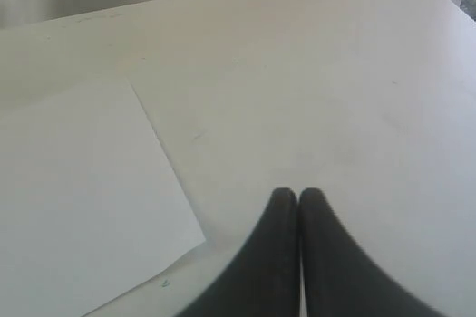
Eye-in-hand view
Measured only along the gripper's pointing direction, how far away from the fingertips is the paper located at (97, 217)? Report lengths in cm. Roughly is fine. Spell it out. Nineteen centimetres.
